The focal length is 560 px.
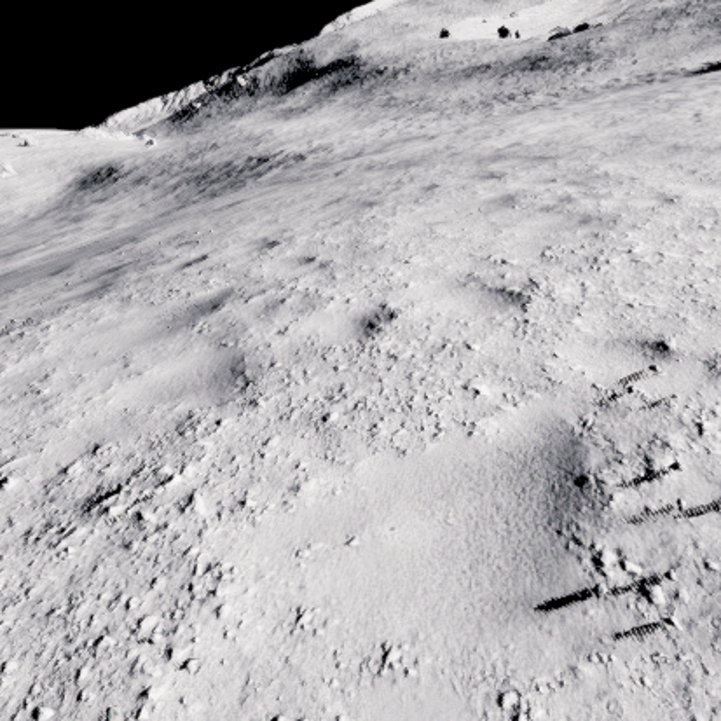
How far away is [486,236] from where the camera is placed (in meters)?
6.05

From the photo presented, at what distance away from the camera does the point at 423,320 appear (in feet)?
14.0

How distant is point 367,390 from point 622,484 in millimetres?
1627

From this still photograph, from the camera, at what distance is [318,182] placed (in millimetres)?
15794

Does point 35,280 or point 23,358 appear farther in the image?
point 35,280

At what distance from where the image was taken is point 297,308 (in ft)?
16.6

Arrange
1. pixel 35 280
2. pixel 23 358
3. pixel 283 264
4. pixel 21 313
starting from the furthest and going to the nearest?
pixel 35 280 → pixel 21 313 → pixel 283 264 → pixel 23 358

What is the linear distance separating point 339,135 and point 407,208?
2054 inches

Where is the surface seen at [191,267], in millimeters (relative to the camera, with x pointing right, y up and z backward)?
(-2091, 1127, -7357)

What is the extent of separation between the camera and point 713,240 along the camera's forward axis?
4.74 metres

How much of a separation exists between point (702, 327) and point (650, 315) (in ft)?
1.18

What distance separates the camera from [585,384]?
9.94ft

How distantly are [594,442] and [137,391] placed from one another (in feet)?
10.2

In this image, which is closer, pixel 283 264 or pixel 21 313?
pixel 283 264

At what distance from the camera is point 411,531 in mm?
2262

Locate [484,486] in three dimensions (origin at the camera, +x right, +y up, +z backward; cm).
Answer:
(56, -57, -243)

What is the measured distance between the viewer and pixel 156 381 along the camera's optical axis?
166 inches

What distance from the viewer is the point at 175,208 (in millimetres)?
42417

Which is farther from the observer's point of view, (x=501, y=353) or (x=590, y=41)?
(x=590, y=41)

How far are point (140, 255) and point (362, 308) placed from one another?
21.1 feet

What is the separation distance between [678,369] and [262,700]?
266 centimetres

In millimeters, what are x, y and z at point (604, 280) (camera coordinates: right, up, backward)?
(1946, 627, -4355)

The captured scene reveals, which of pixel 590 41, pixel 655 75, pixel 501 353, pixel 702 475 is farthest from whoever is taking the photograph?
pixel 590 41
